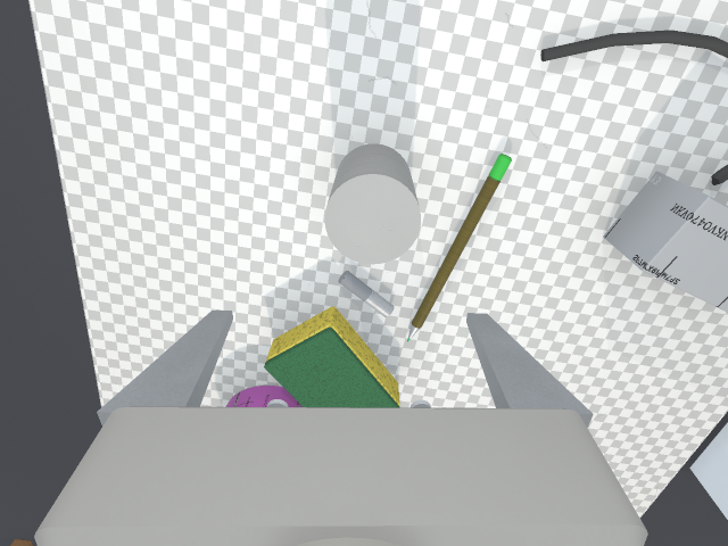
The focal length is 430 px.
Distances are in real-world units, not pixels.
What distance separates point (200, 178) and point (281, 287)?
9.1cm

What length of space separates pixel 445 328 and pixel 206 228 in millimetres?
185

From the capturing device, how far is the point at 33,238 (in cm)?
113.9

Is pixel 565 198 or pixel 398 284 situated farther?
pixel 398 284

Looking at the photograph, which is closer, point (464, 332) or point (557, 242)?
point (557, 242)

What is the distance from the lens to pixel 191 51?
0.235 metres

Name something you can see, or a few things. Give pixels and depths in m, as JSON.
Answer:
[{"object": "pen", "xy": [461, 240], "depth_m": 0.277}, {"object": "battery", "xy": [365, 294], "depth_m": 0.296}, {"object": "sponge", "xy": [330, 365], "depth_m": 0.299}, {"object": "cylinder", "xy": [373, 206], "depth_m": 0.207}, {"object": "box", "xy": [677, 238], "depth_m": 0.229}]

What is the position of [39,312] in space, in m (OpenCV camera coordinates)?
(-0.958, 0.116, 1.256)

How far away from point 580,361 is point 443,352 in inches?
4.25

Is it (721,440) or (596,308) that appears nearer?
(596,308)

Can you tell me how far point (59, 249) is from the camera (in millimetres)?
1154

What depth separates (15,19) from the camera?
89.4 centimetres

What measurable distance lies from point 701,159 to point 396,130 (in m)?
0.185

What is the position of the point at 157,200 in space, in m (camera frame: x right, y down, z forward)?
(-0.135, -0.047, 0.278)

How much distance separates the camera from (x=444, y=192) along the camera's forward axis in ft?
0.887

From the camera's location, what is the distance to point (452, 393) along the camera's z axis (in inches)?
13.88

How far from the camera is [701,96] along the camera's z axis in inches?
9.43

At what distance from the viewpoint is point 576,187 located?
266mm
